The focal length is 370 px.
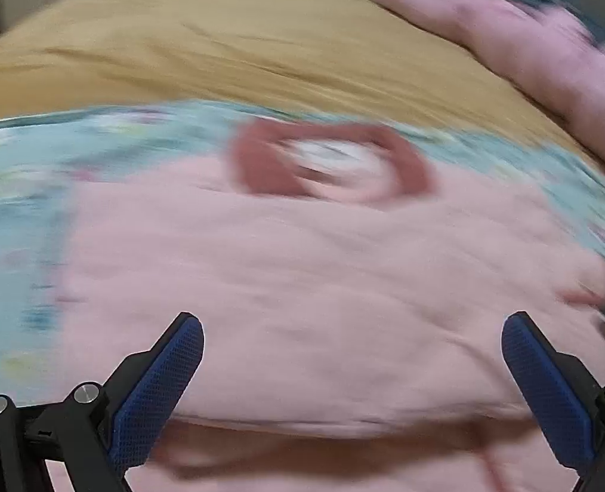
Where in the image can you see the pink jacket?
(327, 289)

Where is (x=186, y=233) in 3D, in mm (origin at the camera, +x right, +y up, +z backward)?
(-80, 8, -244)

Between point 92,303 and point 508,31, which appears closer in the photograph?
point 92,303

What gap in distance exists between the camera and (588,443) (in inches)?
2.04

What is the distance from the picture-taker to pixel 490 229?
0.950ft

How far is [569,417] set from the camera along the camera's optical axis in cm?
6.1

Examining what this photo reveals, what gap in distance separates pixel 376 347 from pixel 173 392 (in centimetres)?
13.5

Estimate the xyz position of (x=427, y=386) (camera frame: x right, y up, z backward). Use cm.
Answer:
(6.9, -8.2, -19.1)

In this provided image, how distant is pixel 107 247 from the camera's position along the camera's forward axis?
0.755ft

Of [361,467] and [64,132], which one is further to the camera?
[64,132]

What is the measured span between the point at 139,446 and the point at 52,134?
47.2 centimetres

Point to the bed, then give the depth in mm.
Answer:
(206, 39), 693 mm

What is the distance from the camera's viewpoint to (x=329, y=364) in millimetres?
192

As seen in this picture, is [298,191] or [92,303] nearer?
[92,303]

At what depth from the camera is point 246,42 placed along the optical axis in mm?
701

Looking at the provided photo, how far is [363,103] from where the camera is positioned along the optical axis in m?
0.560

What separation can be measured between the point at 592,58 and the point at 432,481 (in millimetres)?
964

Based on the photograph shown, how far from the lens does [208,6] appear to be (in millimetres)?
927

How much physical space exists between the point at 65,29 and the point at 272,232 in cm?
91.9
